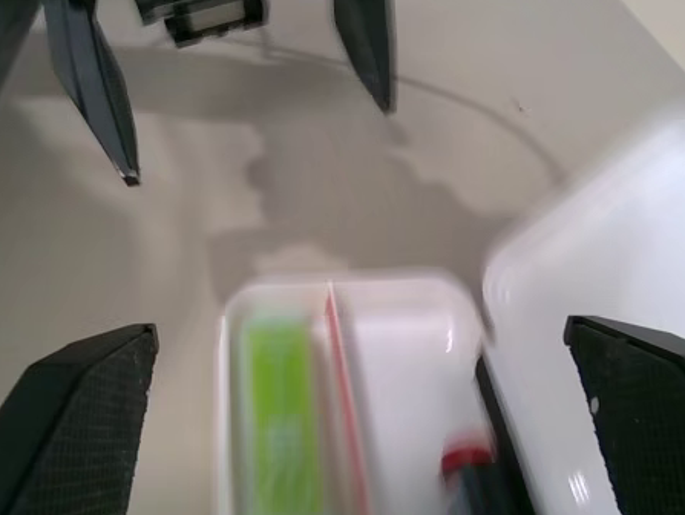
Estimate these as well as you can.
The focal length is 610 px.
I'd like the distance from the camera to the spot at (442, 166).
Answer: 273 mm
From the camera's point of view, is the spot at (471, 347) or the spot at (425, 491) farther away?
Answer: the spot at (471, 347)
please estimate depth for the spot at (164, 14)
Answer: 200 mm
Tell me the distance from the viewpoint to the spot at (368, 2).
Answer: 187 mm
